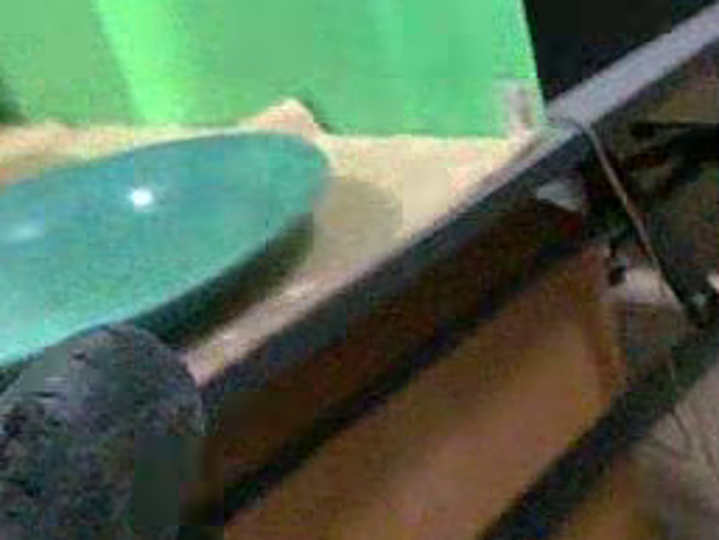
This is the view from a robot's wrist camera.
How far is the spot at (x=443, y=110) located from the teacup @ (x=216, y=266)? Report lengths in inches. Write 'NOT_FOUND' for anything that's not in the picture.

NOT_FOUND

plate visible? Return a boolean.

True

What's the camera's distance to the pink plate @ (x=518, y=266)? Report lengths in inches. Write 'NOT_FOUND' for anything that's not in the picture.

NOT_FOUND

